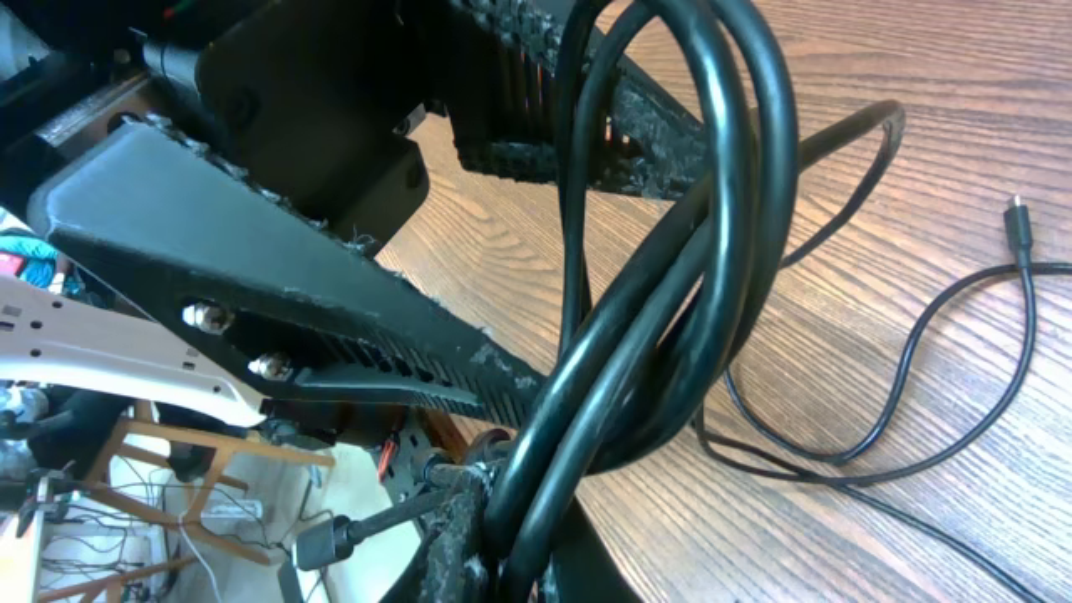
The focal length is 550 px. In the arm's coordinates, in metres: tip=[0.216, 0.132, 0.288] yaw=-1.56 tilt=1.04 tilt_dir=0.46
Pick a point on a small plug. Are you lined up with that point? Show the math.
Small plug: pixel (1017, 218)
Where the gripper would land if lowered vertically: (841, 549)
Error right in the picture ≈ 0.131 m
Error up in the picture ≈ 0.173 m
Picture right, in the arm's axes = (cos(yaw), sin(yaw)) = (cos(-1.56), sin(-1.56)) = (0.011, -1.000)
Picture up, in the arm's axes = (-sin(yaw), cos(yaw)) = (1.000, 0.011)
Move = error right × picture right + error up × picture up = 0.131 × (0.011, -1.000) + 0.173 × (1.000, 0.011) = (0.174, -0.129) m
Target = tip + move = (0.216, 0.132) + (0.174, -0.129) = (0.390, 0.003) m
Length of the move = √(0.174² + (-0.129)²) = 0.217 m
Lined up (within 0.02 m)? 0.217 ≥ 0.02, so no
